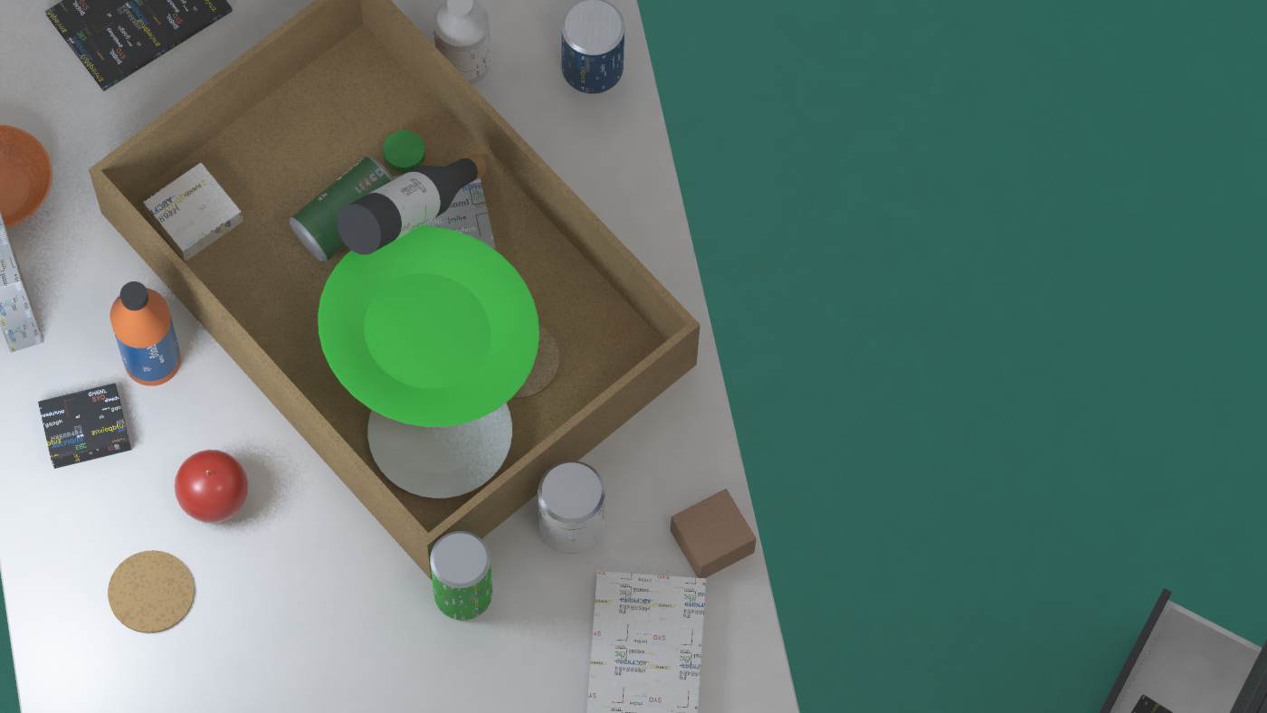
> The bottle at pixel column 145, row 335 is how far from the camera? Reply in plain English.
It's 395 cm away.
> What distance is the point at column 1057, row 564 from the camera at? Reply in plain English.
It's roughly 500 cm from the lens.
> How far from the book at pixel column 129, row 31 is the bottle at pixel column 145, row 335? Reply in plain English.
47 cm
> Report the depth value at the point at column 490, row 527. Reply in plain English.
About 400 cm from the camera.
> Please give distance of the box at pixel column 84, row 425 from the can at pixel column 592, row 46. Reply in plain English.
Somewhere around 73 cm.
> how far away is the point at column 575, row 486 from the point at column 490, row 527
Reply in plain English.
I'd say 13 cm.
